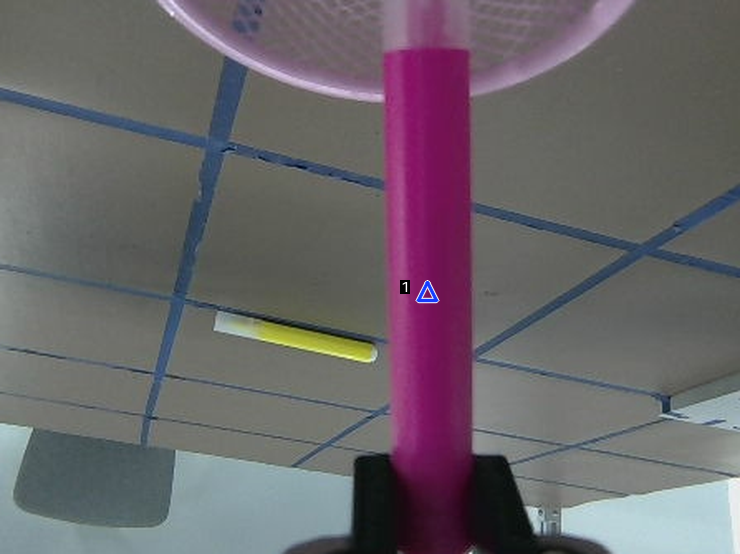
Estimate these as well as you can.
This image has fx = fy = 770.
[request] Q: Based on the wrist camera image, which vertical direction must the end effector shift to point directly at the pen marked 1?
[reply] up
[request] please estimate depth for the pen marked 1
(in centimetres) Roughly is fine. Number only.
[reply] 13
